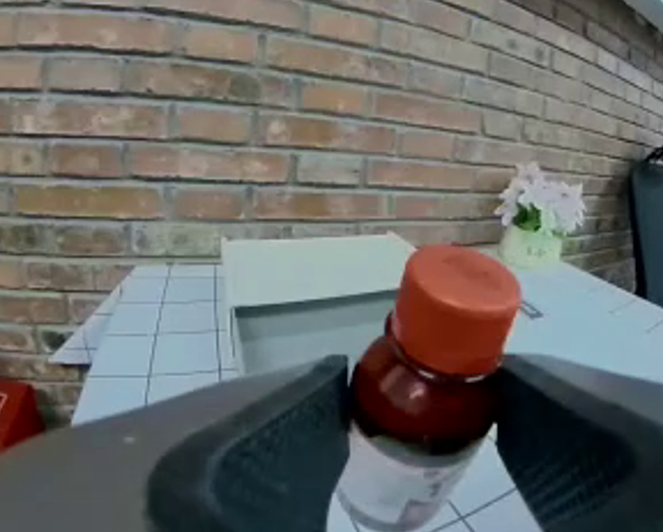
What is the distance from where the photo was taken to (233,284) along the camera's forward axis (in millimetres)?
354

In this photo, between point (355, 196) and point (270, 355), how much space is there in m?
0.312

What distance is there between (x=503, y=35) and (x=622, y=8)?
1.674 feet

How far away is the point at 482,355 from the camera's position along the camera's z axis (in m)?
0.074

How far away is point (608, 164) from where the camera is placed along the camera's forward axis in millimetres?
762

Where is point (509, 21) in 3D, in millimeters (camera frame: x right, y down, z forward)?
(344, -482, 518)

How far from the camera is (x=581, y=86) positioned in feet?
2.059

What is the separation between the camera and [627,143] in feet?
2.484

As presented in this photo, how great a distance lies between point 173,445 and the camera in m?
0.057

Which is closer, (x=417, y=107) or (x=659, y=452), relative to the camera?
(x=659, y=452)

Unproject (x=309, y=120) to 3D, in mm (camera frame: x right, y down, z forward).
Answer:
(-40, -223, 514)

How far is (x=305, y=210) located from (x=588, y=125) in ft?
2.456

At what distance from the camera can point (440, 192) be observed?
0.634 m

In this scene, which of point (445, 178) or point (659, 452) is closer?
point (659, 452)

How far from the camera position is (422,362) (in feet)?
0.256

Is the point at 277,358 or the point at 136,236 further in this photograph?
the point at 136,236

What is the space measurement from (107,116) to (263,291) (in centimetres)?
34.7

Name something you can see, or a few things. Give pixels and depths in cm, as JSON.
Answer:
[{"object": "small bottle", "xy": [410, 413], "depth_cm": 8.0}]
